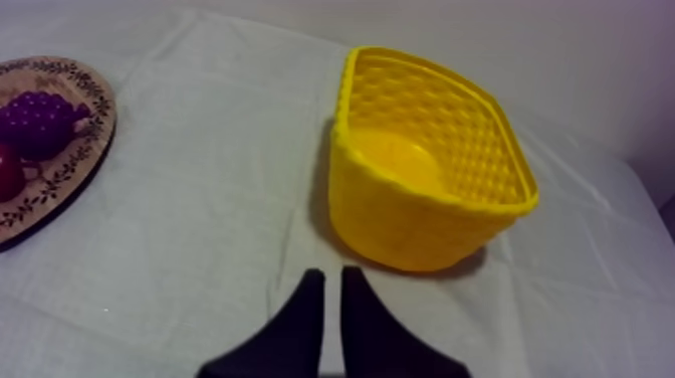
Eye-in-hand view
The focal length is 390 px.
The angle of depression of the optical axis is 44 deg.
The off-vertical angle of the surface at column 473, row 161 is 16 deg.
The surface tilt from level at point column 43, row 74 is 10 deg.
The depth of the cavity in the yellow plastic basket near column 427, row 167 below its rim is 4.1 inches.
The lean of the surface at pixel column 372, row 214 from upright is 10 deg.
